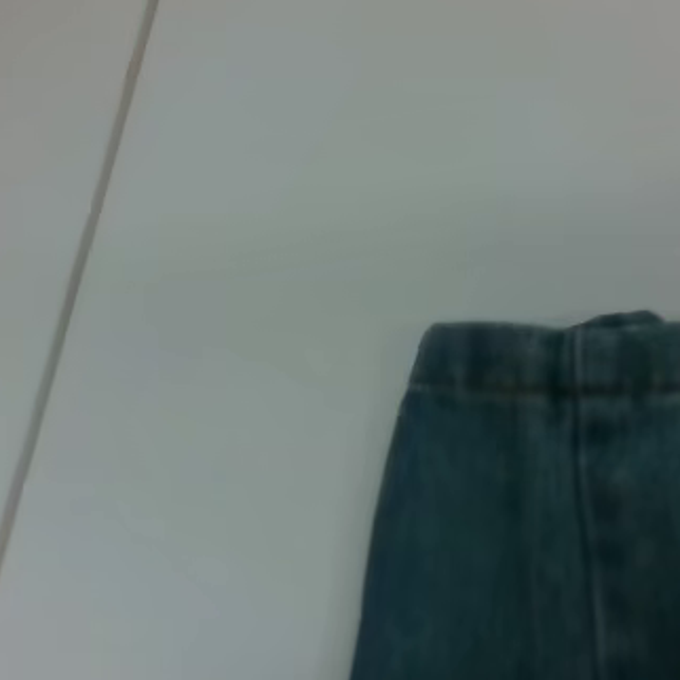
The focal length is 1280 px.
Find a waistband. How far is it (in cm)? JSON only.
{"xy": [628, 353], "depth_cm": 32.7}
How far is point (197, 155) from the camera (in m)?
0.458
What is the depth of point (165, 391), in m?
0.416
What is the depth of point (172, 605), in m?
0.379
